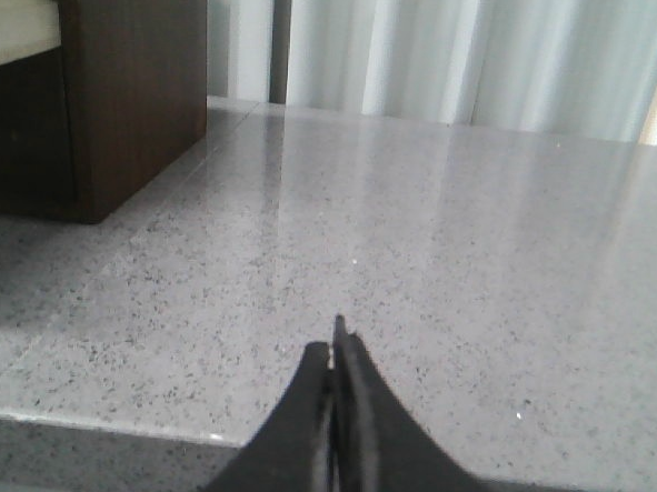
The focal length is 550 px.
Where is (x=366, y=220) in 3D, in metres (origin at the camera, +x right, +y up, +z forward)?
(0.030, 0.020, 0.430)

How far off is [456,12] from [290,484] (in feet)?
2.460

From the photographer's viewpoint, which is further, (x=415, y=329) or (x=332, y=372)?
(x=415, y=329)

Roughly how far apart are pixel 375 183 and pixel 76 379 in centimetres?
33.2

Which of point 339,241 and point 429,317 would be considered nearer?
point 429,317

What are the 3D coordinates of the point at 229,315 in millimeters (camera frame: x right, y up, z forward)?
(-53, -38, 295)

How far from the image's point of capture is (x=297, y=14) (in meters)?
0.727

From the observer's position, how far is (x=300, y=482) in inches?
2.64

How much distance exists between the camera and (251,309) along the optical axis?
30.2cm

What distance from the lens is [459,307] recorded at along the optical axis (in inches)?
12.88

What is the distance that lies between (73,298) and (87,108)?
12.2cm

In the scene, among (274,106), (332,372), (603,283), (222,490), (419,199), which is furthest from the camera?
(274,106)

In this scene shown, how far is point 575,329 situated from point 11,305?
1.006 ft

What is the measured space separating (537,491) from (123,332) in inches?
7.78

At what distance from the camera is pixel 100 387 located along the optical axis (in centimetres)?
23.8

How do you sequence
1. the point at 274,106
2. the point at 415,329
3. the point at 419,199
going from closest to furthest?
the point at 415,329, the point at 419,199, the point at 274,106

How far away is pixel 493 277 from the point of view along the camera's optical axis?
36.7cm

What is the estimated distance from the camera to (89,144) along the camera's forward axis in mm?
349

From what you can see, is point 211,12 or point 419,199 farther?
point 211,12

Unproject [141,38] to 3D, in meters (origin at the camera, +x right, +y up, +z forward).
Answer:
(-0.136, 0.151, 0.397)

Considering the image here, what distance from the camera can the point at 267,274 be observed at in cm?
33.8

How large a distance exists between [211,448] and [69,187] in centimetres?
22.1

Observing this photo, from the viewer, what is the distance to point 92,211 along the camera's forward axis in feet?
1.206
